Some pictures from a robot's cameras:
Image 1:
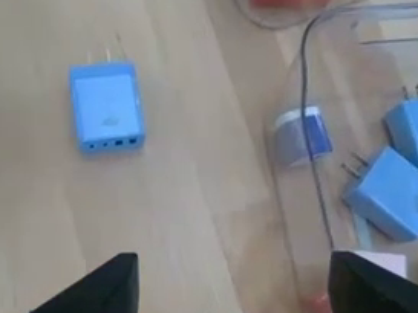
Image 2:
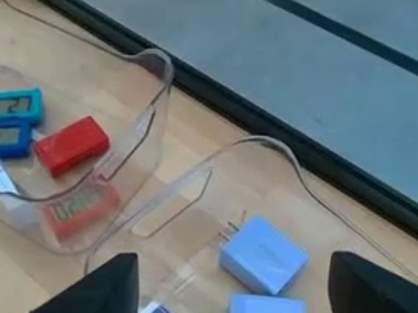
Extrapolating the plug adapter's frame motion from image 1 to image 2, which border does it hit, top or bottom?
Bottom
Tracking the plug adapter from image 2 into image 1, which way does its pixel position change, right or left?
Left
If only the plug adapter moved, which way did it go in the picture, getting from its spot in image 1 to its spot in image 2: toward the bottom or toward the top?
Toward the bottom
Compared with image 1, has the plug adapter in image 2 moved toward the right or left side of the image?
Right
